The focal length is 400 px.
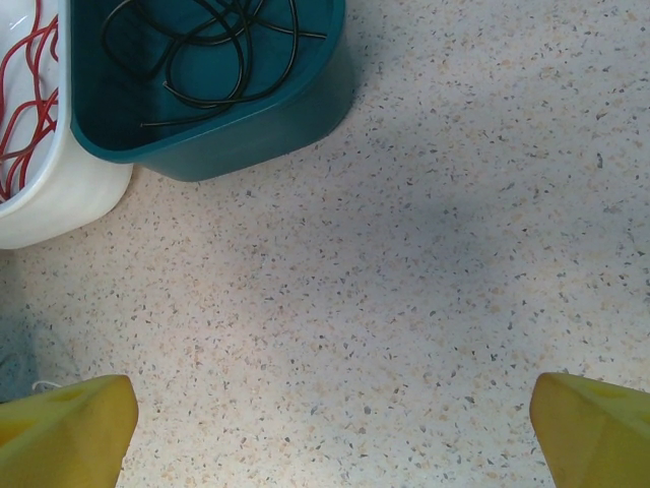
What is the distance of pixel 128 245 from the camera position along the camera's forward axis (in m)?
0.27

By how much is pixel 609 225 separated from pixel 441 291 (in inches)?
3.29

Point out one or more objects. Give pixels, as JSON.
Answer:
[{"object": "black cable", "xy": [223, 50]}]

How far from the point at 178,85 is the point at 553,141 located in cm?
24.3

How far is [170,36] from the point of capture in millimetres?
291

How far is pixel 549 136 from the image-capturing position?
0.20 m

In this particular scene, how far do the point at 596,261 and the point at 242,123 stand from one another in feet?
0.58

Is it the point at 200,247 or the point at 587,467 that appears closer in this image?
the point at 587,467

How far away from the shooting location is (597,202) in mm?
189

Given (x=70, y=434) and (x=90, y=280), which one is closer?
(x=70, y=434)

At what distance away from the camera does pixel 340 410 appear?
20.4cm

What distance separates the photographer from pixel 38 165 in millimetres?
306

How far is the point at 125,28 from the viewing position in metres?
0.28

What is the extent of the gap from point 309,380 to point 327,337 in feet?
0.08

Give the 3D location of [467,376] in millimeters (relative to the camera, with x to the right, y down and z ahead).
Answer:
(68, 62, 190)

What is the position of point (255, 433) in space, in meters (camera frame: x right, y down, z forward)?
(-0.039, 0.101, 0.215)

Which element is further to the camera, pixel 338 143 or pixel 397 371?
pixel 338 143

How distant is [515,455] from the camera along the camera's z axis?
177 mm
